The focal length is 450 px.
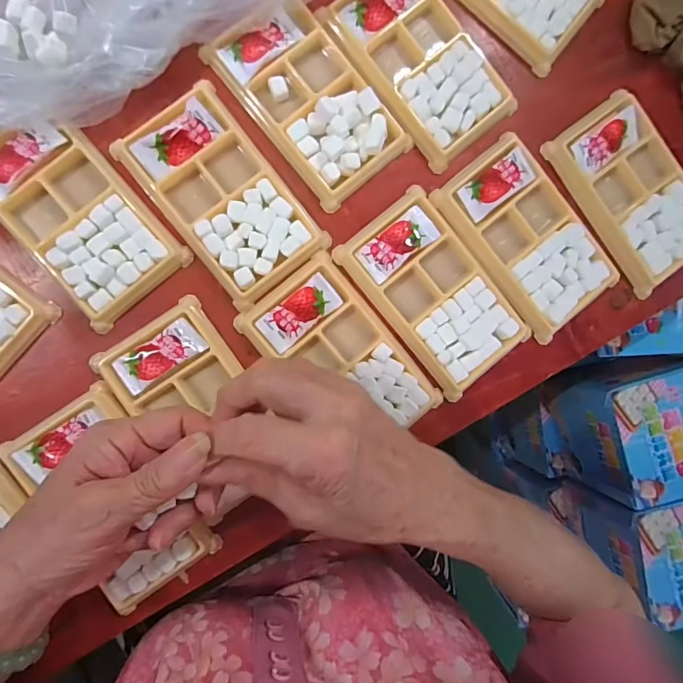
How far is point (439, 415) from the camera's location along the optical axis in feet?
1.09

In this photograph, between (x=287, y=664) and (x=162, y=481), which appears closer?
(x=162, y=481)

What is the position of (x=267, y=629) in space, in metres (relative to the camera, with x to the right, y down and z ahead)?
(-0.052, 0.201, 0.316)

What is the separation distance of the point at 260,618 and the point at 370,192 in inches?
12.52

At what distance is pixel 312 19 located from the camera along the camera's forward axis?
308mm

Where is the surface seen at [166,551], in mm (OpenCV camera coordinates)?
(-116, 139, 298)

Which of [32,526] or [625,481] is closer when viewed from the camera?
[32,526]

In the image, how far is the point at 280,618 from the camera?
12.98 inches

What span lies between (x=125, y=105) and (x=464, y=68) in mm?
234

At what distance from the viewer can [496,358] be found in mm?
330

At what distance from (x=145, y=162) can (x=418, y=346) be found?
0.22m

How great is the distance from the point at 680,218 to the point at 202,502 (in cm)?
38.3

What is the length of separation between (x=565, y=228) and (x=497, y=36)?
0.493 feet

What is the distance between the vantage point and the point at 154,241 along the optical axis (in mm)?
296

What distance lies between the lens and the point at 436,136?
319mm

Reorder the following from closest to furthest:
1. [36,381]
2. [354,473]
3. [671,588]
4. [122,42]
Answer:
[354,473] < [122,42] < [36,381] < [671,588]

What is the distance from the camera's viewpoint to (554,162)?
1.101ft

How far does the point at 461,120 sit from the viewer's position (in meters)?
0.32

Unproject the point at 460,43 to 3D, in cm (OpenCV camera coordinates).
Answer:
(8.3, -20.9, 31.7)

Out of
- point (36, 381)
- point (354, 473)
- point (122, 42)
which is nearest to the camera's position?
point (354, 473)

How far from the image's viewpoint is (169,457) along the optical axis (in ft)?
0.72

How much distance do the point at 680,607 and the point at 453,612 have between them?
0.38 m

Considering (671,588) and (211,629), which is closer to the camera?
(211,629)
